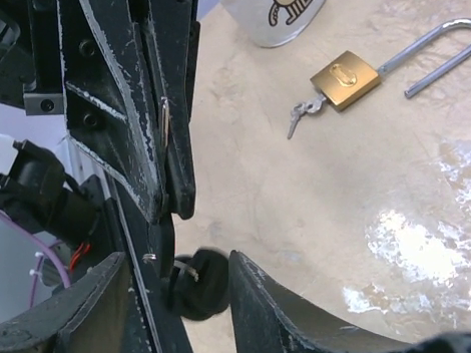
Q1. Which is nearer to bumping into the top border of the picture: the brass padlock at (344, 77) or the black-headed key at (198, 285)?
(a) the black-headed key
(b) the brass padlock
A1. (b)

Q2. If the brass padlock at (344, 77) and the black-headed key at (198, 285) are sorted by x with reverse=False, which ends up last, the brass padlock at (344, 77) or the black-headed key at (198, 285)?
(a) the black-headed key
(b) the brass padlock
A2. (b)

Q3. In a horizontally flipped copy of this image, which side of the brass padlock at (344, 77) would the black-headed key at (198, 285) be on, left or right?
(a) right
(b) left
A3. (a)

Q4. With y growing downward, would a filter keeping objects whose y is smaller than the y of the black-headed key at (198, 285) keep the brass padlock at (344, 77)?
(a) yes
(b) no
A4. (a)

